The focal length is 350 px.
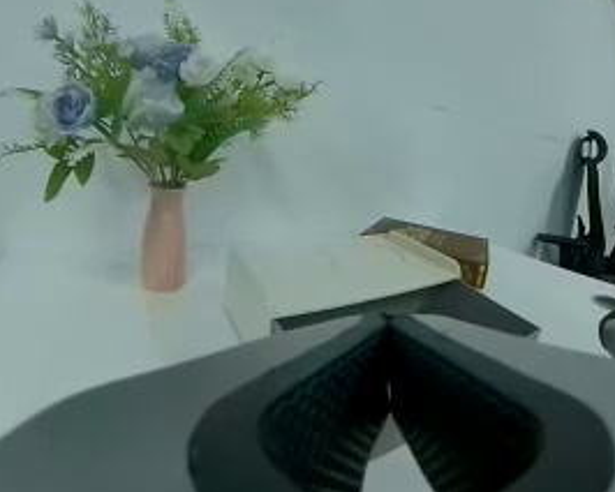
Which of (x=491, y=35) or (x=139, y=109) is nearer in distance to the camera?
(x=139, y=109)

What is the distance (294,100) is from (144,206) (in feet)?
0.957

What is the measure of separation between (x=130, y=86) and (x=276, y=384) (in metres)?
0.310

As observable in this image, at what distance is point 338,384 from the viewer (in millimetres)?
91

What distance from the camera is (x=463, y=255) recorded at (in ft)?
1.810

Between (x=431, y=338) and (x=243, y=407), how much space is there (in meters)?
0.056

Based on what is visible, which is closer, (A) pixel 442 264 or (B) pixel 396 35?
(A) pixel 442 264

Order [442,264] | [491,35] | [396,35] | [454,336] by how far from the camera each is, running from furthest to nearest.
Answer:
1. [491,35]
2. [396,35]
3. [442,264]
4. [454,336]

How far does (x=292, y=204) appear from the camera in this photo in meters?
0.670

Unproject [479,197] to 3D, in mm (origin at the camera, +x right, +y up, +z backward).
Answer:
(537, 133, -1008)

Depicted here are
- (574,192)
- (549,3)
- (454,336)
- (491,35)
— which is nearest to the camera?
(454,336)

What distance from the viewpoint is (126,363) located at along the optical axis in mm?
330

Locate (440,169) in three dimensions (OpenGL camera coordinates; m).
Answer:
(0.348, 0.192, -0.861)

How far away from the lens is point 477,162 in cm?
94.7

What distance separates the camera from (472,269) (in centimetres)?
53.8

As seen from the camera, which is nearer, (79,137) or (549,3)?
(79,137)

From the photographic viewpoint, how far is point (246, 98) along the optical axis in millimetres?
384

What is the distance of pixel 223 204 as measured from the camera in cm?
60.2

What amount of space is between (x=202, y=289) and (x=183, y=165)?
16.9 centimetres

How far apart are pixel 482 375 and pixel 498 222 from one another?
4.030 feet

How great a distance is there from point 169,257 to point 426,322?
15.68 inches

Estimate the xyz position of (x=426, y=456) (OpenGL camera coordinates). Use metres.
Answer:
(0.030, -0.061, -0.095)

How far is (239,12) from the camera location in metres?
0.485
